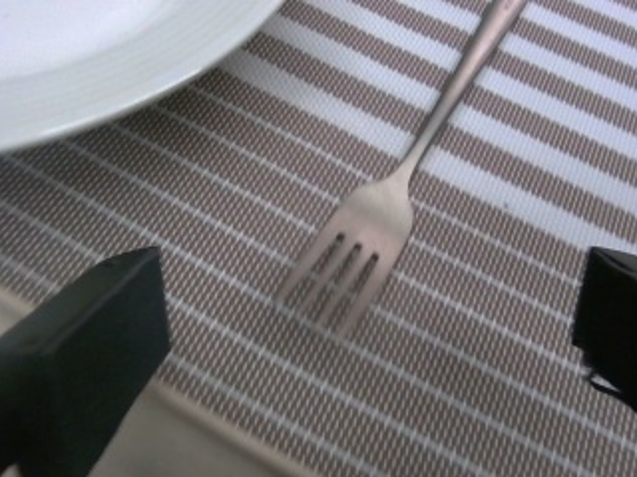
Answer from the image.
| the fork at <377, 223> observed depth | 13.1 cm |
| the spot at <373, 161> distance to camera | 14.0 cm |
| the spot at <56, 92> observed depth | 10.6 cm |
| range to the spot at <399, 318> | 12.1 cm |
